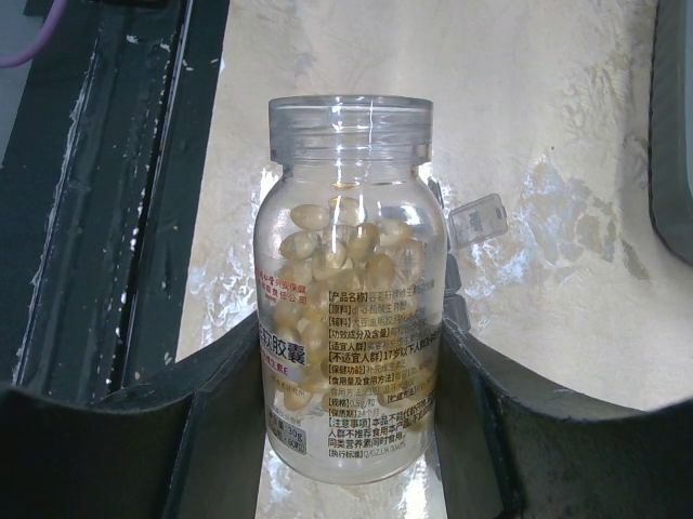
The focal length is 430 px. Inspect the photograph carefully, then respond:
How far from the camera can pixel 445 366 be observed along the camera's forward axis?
114 mm

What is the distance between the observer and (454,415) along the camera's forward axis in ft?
0.343

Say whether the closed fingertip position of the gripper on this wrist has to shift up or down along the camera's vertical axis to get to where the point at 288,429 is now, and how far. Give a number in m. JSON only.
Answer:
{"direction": "down", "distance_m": 0.024}

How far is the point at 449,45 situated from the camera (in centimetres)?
35.8

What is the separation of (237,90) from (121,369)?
231mm

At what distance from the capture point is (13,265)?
0.985 ft

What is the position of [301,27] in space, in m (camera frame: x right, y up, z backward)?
(-0.046, 0.204, -0.361)

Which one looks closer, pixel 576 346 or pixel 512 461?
pixel 512 461

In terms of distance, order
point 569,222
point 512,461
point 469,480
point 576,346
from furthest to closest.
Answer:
1. point 569,222
2. point 576,346
3. point 469,480
4. point 512,461

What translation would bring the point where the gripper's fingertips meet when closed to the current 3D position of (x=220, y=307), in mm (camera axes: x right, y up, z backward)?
(-94, -12, -153)

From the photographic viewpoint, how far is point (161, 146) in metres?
0.334

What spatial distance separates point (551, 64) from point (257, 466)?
37.9 centimetres

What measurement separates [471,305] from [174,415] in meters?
0.266

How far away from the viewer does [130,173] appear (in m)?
0.324

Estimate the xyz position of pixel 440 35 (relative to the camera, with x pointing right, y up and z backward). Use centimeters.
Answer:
(7.3, 19.7, -36.0)

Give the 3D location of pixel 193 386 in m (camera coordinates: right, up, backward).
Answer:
(-0.030, -0.023, -0.079)

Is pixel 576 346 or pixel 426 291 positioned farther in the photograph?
pixel 576 346

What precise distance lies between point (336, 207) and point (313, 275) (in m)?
0.016

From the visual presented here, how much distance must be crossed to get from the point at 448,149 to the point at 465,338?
0.251m

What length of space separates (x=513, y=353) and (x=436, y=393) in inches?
7.72

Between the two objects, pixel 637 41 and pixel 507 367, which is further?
pixel 637 41

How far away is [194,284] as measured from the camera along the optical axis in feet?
1.005

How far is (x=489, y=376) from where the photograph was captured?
3.43 inches

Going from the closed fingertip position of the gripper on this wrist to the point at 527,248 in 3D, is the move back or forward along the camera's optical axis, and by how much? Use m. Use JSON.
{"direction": "forward", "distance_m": 0.165}

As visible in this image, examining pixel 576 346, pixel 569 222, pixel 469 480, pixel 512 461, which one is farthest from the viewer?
pixel 569 222

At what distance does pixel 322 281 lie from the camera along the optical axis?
94mm

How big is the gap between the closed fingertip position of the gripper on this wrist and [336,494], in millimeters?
180
